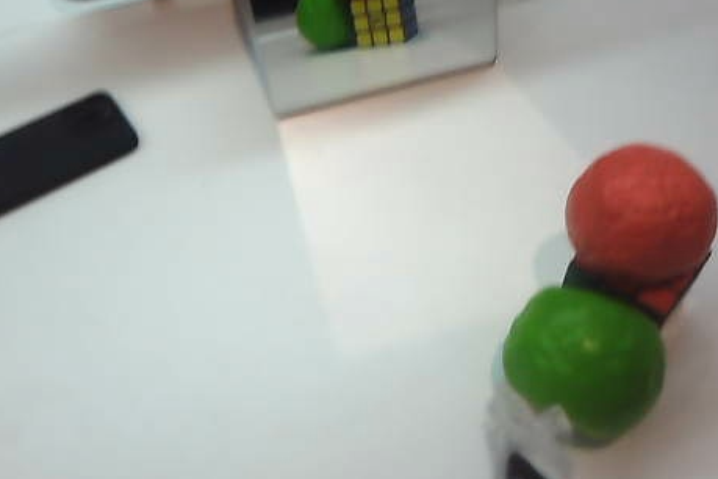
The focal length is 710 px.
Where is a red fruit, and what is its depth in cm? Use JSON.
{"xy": [640, 207], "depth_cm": 35.2}
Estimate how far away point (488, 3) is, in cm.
57.5
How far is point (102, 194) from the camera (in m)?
0.567
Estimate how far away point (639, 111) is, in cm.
55.5
